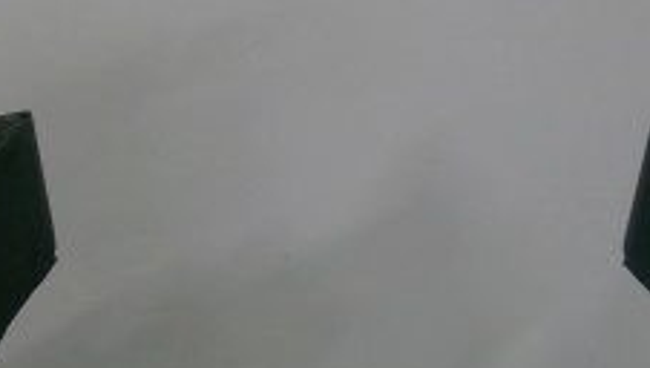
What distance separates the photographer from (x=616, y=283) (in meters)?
0.15

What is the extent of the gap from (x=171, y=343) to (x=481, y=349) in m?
0.07

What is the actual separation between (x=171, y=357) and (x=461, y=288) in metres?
0.06

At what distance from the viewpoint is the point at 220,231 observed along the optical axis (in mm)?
135

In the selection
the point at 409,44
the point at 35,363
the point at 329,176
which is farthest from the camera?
the point at 409,44

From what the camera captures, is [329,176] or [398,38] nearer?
[329,176]

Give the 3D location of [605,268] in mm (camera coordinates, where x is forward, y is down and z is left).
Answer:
(151, 20, -66)

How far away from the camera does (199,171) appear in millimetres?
142

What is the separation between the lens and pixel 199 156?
0.470 feet

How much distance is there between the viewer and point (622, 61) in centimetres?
18.8

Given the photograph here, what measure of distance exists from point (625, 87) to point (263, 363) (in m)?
0.13

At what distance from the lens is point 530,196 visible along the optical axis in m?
0.16

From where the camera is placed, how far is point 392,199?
0.485ft

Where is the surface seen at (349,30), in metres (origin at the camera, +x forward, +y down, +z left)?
(0.172, -0.043, -0.007)

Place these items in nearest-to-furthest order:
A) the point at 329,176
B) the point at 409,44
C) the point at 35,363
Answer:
the point at 35,363, the point at 329,176, the point at 409,44

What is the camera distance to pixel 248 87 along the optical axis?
0.511 ft

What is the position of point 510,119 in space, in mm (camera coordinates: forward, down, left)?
(168, -17, -49)

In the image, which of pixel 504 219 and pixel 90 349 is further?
pixel 504 219

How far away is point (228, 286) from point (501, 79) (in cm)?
9.6

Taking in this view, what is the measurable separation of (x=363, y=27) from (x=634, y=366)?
0.348 ft

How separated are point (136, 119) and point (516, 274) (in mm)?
95

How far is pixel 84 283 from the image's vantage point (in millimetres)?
124

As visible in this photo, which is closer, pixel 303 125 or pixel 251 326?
pixel 251 326
